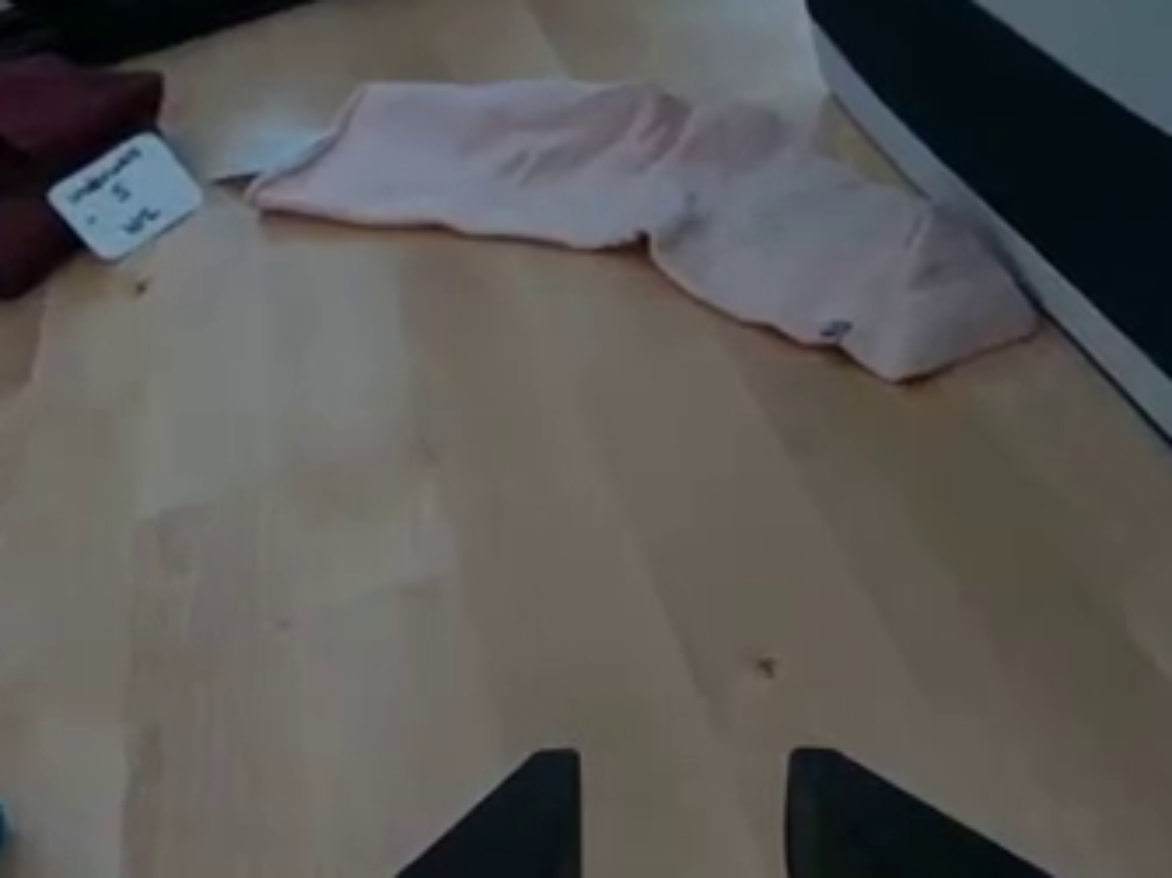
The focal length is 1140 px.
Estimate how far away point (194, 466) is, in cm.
33.5
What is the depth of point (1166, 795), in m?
0.207
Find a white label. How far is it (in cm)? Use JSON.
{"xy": [127, 197], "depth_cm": 43.6}
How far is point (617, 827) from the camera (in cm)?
22.5
